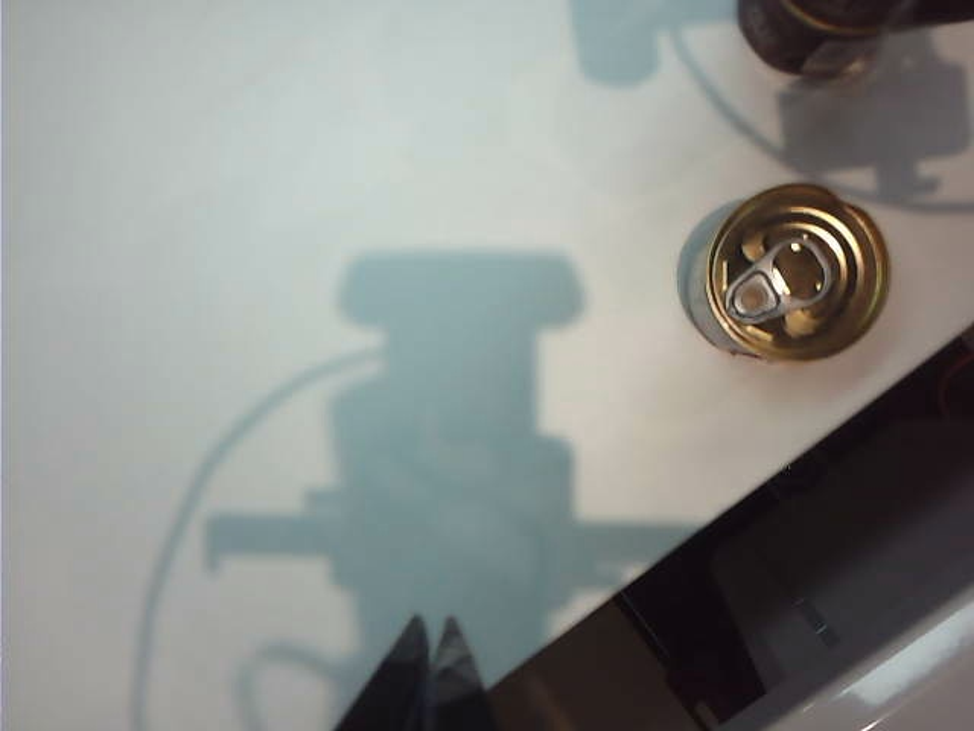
Along the camera's viewing axis, the gold-lidded can at 789,280 is 21.5 cm out.
The gold-lidded can at 789,280 lies to the gripper's right.
